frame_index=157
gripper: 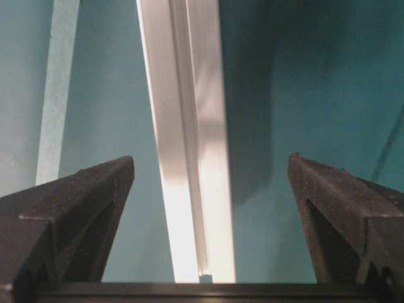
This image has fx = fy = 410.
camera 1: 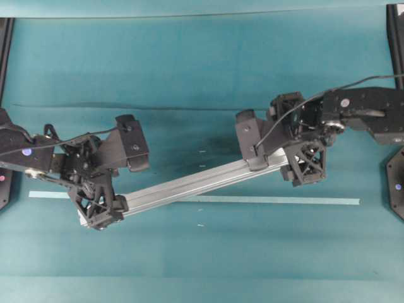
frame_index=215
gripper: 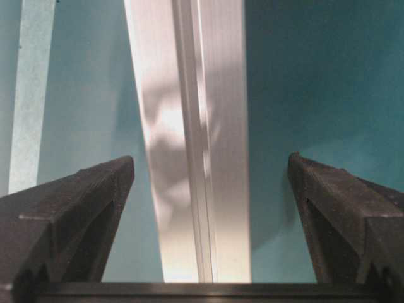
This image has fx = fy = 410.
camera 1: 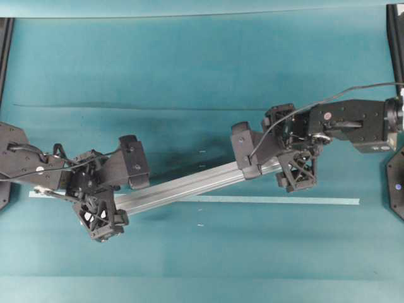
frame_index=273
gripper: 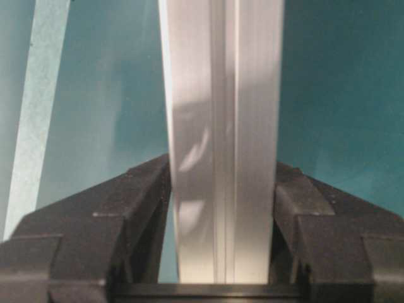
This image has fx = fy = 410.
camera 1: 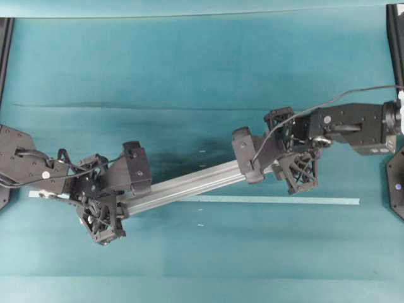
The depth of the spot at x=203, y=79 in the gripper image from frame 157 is 15.0 cm.
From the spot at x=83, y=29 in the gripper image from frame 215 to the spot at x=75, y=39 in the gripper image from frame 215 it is 0.5 cm.
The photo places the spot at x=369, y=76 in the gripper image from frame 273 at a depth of 16.5 cm.
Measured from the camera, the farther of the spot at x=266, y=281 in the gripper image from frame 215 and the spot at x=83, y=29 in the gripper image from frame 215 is the spot at x=266, y=281 in the gripper image from frame 215.
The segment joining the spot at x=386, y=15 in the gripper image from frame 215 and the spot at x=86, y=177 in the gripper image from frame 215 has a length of 12.9 cm.
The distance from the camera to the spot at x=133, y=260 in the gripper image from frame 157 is 25.7 cm.
